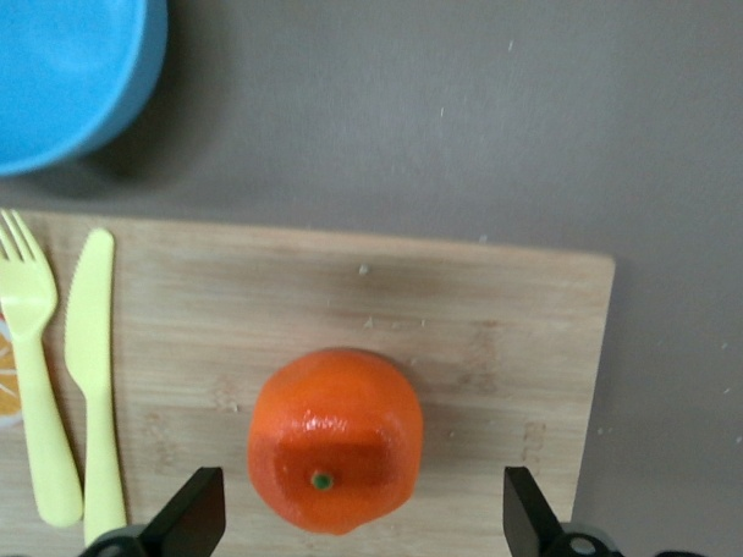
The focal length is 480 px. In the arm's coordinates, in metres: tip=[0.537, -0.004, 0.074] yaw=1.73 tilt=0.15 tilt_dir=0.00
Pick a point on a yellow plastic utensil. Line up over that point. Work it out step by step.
Yellow plastic utensil: pixel (28, 290)
Spot straight below the gripper: (367, 458)
Error right in the image ≈ -0.157 m
Error up in the image ≈ 0.056 m
Image right, in the arm's axes = (cos(yaw), sin(yaw)) = (cos(1.73), sin(1.73)) = (-0.159, 0.987)
Image up, in the arm's axes = (-sin(yaw), cos(yaw)) = (-0.987, -0.159)
Move = error right · image right + error up · image up = -0.157 · (-0.159, 0.987) + 0.056 · (-0.987, -0.159) = (-0.030, -0.164) m
Target = tip + move = (0.537, -0.004) + (-0.030, -0.164) = (0.507, -0.168) m
Distance to move = √((-0.030)² + (-0.164)²) = 0.167 m
Lined up already (within 0.02 m)? 0.167 ≥ 0.02, so no
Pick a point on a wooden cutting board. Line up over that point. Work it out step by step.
Wooden cutting board: pixel (493, 329)
Spot straight below the gripper: (367, 458)
Error right in the image ≈ 0.056 m
Error up in the image ≈ 0.032 m
Image right, in the arm's axes = (cos(yaw), sin(yaw)) = (cos(1.73), sin(1.73)) = (-0.159, 0.987)
Image up, in the arm's axes = (-sin(yaw), cos(yaw)) = (-0.987, -0.159)
Move = error right · image right + error up · image up = 0.056 · (-0.159, 0.987) + 0.032 · (-0.987, -0.159) = (-0.040, 0.050) m
Target = tip + move = (0.537, -0.004) + (-0.040, 0.050) = (0.497, 0.046) m
Distance to move = √((-0.040)² + 0.050²) = 0.064 m
Lined up already (within 0.02 m)? 0.064 ≥ 0.02, so no
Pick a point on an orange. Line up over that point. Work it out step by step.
Orange: pixel (335, 442)
Spot straight below the gripper: (367, 458)
Error right in the image ≈ -0.012 m
Error up in the image ≈ 0.007 m
Image right, in the arm's axes = (cos(yaw), sin(yaw)) = (cos(1.73), sin(1.73)) = (-0.159, 0.987)
Image up, in the arm's axes = (-sin(yaw), cos(yaw)) = (-0.987, -0.159)
Move = error right · image right + error up · image up = -0.012 · (-0.159, 0.987) + 0.007 · (-0.987, -0.159) = (-0.005, -0.013) m
Target = tip + move = (0.537, -0.004) + (-0.005, -0.013) = (0.532, -0.017) m
Distance to move = √((-0.005)² + (-0.013)²) = 0.014 m
Lined up already (within 0.02 m)? 0.014 < 0.02, so yes
